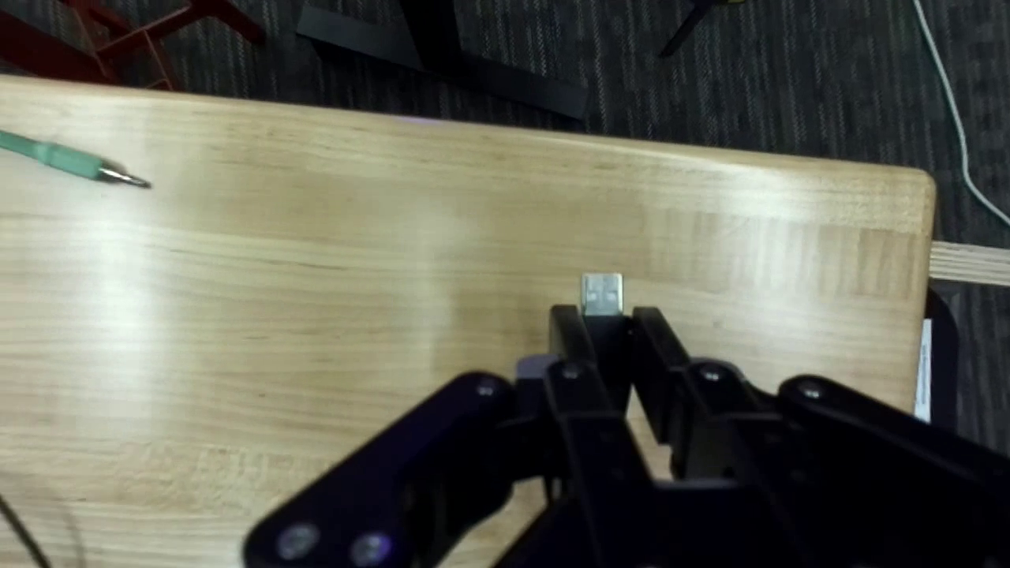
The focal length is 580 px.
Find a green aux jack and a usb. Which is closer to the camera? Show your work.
Green aux jack: at (74, 159), depth ≈ 20.8 cm
Usb: at (603, 293), depth ≈ 16.9 cm
Compare the depths: 16.9 < 20.8
Closer to the camera: usb
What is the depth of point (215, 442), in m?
0.218
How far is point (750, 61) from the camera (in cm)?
122.9
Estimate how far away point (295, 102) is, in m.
1.214
